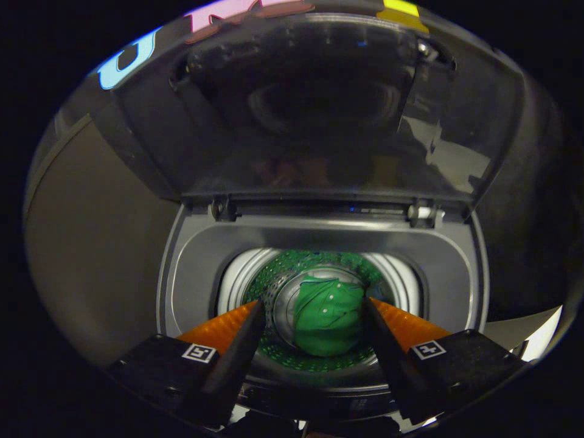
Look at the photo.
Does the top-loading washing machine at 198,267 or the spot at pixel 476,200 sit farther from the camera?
top-loading washing machine at 198,267
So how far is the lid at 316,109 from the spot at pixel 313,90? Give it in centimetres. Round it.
2
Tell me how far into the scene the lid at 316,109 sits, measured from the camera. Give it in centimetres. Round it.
12
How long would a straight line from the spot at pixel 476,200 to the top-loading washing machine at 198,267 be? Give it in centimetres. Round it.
34
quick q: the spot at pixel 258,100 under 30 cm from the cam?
yep
